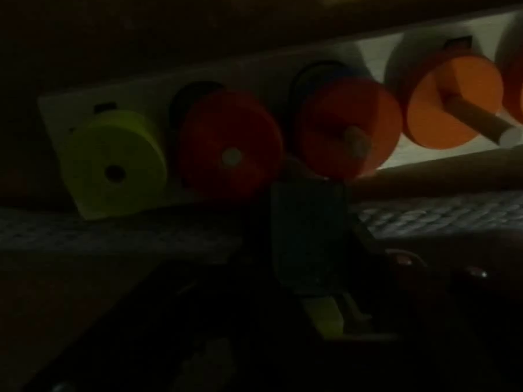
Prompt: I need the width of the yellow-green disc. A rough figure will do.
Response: About 36 mm.

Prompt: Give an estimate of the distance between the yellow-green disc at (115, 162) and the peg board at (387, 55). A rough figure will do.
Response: About 105 mm.

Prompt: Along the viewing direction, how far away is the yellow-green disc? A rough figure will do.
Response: About 146 mm.

